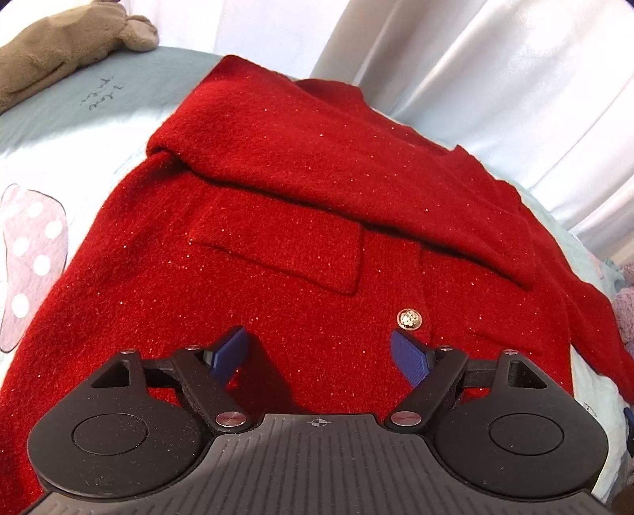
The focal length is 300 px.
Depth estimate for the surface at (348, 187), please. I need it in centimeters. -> Estimated at 22.3 centimeters.
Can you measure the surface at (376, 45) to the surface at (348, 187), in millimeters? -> Looks like 281 millimeters.
